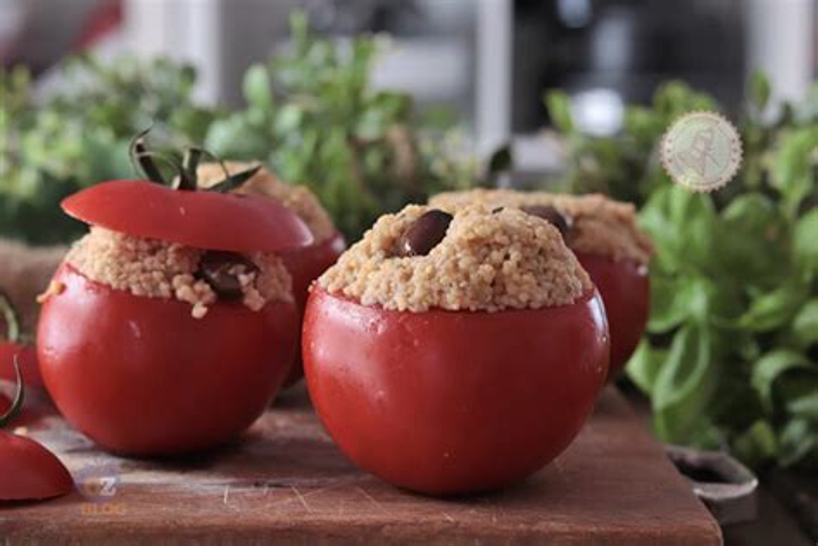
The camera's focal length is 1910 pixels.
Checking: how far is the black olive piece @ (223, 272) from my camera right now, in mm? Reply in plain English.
Seen from the camera, the black olive piece @ (223, 272) lies at a depth of 535 mm.

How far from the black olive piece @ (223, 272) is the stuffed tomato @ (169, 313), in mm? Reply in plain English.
The vector from the stuffed tomato @ (169, 313) to the black olive piece @ (223, 272) has a length of 20 mm.

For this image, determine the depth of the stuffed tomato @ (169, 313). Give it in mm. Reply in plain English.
Relative to the camera, the stuffed tomato @ (169, 313) sits at a depth of 528 mm.

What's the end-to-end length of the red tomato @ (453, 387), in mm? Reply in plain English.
Tip to tip, the red tomato @ (453, 387) measures about 76 mm.

